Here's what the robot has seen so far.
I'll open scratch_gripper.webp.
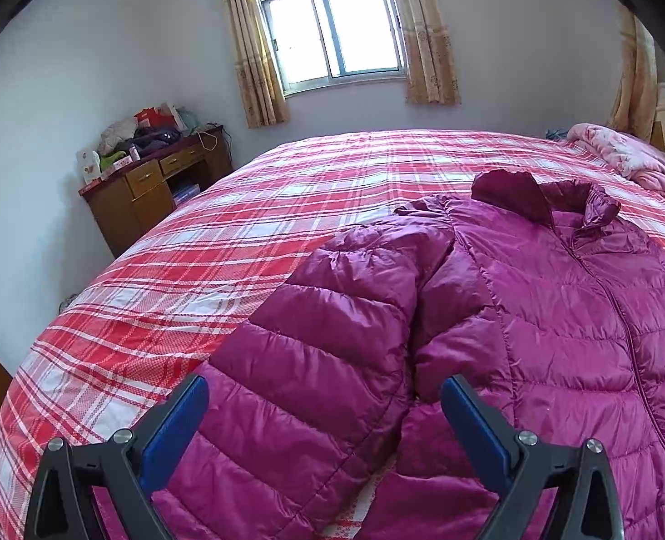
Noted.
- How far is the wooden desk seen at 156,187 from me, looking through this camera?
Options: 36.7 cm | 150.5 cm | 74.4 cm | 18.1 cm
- 150.5 cm
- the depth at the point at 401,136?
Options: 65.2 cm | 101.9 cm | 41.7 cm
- 101.9 cm
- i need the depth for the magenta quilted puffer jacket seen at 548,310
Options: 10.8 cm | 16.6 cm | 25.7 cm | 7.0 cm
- 16.6 cm
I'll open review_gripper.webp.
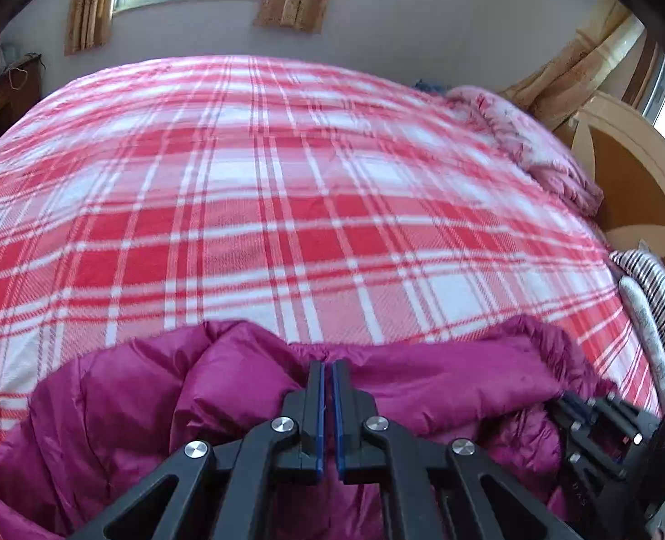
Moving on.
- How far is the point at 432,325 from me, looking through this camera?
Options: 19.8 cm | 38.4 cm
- 19.8 cm
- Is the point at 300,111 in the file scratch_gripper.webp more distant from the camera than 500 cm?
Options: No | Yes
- No
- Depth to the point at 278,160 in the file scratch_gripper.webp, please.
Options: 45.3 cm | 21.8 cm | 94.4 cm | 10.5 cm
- 94.4 cm
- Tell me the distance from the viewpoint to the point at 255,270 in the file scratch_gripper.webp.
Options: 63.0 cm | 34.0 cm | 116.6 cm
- 34.0 cm
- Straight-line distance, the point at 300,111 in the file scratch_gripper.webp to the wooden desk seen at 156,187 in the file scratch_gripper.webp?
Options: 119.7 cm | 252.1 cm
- 119.7 cm
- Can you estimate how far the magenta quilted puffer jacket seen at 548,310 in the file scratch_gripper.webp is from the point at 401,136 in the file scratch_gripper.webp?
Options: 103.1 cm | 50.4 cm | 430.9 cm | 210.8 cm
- 103.1 cm
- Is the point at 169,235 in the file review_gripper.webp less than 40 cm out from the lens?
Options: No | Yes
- Yes
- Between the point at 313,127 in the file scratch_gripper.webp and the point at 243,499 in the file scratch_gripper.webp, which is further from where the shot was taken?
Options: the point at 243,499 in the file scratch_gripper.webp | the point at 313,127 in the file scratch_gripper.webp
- the point at 313,127 in the file scratch_gripper.webp
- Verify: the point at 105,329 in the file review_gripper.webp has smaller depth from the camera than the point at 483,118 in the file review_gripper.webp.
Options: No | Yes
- Yes
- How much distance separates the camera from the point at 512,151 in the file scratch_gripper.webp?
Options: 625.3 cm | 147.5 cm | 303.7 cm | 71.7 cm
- 71.7 cm
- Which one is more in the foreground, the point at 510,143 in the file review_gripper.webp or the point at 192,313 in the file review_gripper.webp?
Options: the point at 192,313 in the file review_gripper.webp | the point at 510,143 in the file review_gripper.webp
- the point at 192,313 in the file review_gripper.webp
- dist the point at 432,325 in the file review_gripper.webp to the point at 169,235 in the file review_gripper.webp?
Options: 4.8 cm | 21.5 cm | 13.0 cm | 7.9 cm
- 21.5 cm
